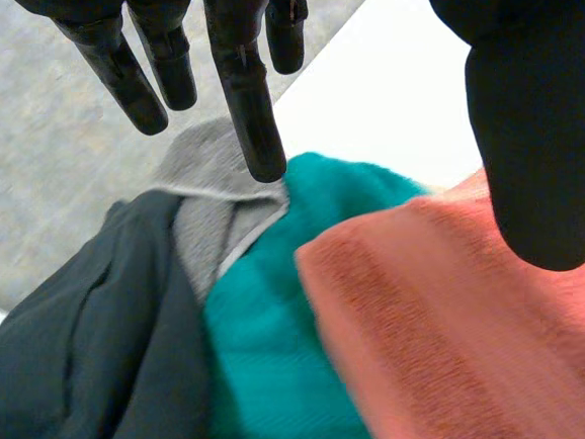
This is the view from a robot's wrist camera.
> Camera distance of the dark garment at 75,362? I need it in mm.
It's about 194mm away.
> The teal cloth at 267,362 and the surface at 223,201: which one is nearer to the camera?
Should be the teal cloth at 267,362.
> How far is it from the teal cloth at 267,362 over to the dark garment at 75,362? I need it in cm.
About 9.5cm.
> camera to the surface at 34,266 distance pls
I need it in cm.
It's roughly 54.9cm from the lens.
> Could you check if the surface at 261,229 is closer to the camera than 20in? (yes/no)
Yes.
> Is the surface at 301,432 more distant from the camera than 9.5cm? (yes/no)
Yes.
